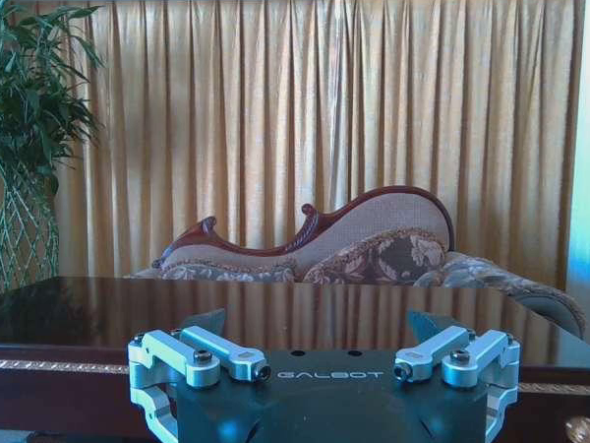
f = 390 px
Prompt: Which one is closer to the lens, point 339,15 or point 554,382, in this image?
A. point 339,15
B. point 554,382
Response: B

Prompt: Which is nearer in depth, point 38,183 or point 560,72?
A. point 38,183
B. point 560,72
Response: A

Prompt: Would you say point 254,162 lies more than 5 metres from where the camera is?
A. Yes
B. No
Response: B

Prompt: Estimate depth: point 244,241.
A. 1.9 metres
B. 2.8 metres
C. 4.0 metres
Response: B

